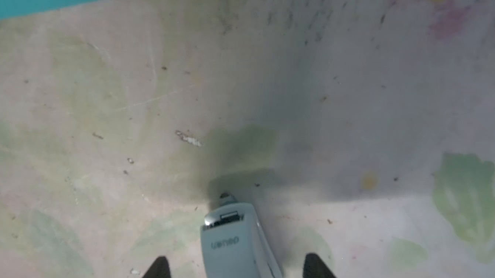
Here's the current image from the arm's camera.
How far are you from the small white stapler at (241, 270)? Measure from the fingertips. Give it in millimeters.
7 millimeters

